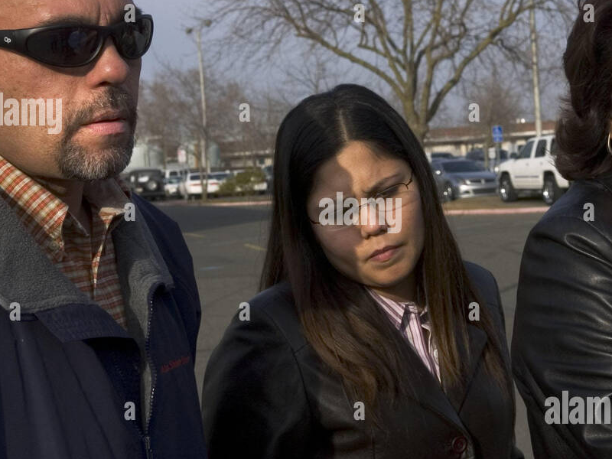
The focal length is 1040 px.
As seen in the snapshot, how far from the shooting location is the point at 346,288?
254cm

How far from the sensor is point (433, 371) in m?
2.51

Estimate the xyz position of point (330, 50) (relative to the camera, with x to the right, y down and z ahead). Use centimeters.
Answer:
(61, -438, 2542)

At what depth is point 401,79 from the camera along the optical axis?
2649 centimetres

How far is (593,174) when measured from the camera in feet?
7.62

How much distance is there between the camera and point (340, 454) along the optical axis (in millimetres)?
2336

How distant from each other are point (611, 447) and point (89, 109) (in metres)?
1.14

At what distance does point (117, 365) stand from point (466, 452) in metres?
0.91

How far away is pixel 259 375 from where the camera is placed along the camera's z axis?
7.76 feet

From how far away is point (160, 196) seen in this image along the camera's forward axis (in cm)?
5265

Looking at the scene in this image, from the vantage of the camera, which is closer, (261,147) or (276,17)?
(276,17)

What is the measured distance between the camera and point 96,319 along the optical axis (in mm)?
1810

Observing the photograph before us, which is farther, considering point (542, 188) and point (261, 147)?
point (261, 147)

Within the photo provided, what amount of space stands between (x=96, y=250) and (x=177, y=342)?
0.26 m

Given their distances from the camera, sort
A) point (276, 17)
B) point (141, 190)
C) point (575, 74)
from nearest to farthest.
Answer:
1. point (575, 74)
2. point (276, 17)
3. point (141, 190)

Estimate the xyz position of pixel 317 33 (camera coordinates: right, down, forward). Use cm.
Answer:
(29, -472, 2508)

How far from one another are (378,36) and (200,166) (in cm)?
3063

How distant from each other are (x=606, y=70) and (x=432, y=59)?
24497mm

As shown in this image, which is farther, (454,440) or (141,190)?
(141,190)

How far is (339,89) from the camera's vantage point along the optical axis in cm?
273

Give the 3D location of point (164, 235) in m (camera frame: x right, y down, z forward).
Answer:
(-0.32, 0.01, 2.36)

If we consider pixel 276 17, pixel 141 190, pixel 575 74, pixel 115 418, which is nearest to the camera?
pixel 115 418

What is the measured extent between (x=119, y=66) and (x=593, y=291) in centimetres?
100
